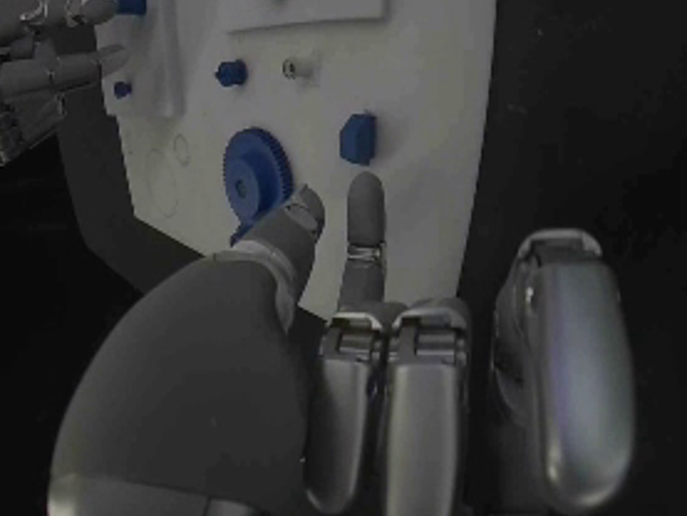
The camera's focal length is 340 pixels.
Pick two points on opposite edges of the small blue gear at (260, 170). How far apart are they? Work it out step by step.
True span ≈ 4.5 cm
Endpoints: (227, 187), (287, 157)
Span in the image = sqrt((287 - 227)^2 + (187 - 157)^2) = 67 px
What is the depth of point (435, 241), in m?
0.168
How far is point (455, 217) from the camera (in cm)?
15.7
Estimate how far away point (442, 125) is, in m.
0.145
